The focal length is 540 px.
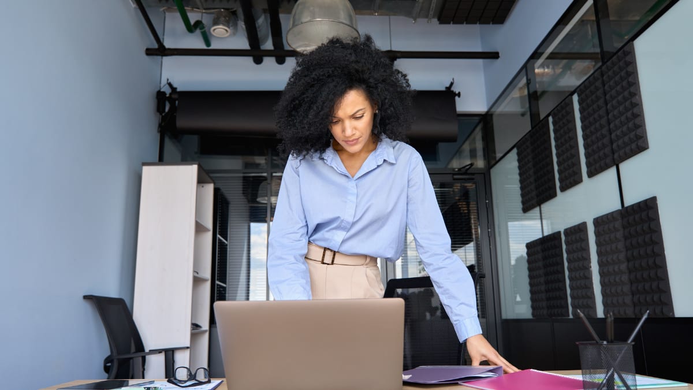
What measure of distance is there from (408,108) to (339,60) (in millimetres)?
316

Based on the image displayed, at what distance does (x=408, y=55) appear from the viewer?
516 centimetres

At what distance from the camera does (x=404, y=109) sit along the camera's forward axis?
1763 millimetres

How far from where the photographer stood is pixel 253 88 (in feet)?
17.6

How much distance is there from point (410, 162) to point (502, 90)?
12.5 ft

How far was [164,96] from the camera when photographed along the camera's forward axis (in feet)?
16.8

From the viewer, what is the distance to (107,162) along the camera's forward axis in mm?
3834

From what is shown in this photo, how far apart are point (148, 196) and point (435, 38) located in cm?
322

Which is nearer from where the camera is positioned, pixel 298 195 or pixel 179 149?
pixel 298 195

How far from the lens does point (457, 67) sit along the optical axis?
218 inches

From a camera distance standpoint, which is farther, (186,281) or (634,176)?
(186,281)

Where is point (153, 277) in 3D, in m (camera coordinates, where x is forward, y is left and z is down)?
(4.04, 1.44, 0.62)

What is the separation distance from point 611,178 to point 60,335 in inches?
128

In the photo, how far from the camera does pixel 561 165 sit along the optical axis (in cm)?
380

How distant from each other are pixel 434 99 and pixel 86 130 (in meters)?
2.95

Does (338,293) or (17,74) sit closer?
(338,293)

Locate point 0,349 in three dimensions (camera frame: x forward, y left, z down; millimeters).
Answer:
(2467, 1571, 703)

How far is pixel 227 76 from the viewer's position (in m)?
5.36

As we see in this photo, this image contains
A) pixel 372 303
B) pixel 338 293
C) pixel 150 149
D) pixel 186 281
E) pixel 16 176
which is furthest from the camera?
pixel 150 149

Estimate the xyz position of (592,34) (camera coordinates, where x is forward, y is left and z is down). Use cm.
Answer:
(338, -153, -100)

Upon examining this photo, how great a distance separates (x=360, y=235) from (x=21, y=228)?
1956 millimetres

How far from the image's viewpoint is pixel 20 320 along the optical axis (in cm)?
263

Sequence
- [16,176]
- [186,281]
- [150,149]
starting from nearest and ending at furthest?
[16,176] → [186,281] → [150,149]
